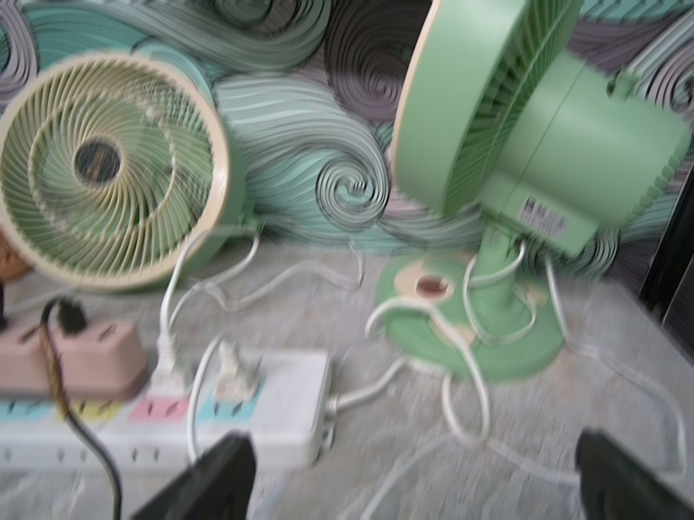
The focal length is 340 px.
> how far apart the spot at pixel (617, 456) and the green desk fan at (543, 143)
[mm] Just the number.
223
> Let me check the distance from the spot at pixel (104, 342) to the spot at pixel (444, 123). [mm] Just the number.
255
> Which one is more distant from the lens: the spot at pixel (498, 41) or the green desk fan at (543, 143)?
green desk fan at (543, 143)
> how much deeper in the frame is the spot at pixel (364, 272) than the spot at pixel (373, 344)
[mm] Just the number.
143
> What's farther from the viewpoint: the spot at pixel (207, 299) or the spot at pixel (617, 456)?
spot at pixel (207, 299)
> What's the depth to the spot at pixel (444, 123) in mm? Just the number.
207
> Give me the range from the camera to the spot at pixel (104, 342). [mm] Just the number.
251
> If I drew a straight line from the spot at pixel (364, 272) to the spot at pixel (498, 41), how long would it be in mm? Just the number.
366
